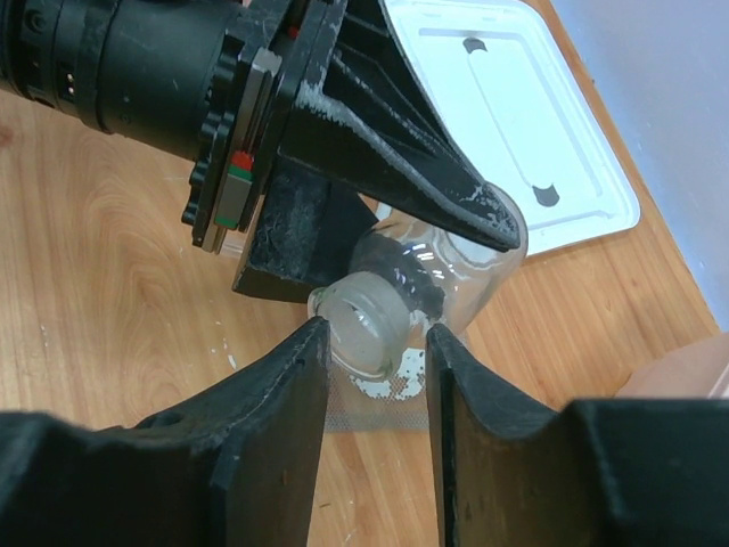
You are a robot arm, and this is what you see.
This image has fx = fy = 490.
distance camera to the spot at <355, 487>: 31.2 cm
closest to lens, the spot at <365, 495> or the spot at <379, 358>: The spot at <379, 358>
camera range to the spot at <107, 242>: 31.3 cm
